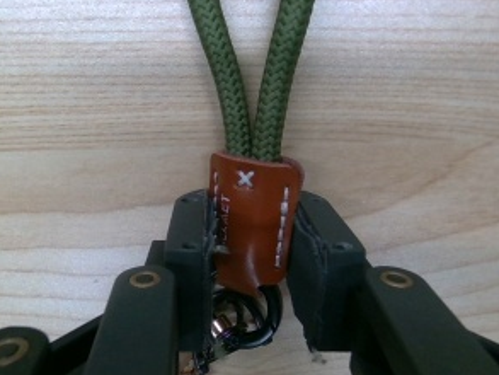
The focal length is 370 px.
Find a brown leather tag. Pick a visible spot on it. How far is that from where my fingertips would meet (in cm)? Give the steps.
Where the fingertips would meet: pixel (248, 222), depth ≈ 11.2 cm
Brown leather tag: pixel (256, 186), depth ≈ 7.8 cm
Forward = object depth - fingertip depth = 7.8 - 11.2 = -3.4 cm
Right of the fingertips ≈ -0.1 cm
Down from the fingertips ≈ -1.0 cm
Total distance = √(forward² + right² + down²) = √((-3.4)² + (-0.1)² + (-1.0)²) = 3.5 cm
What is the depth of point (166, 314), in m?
0.060
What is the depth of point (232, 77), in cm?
7.7
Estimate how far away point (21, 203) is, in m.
0.111
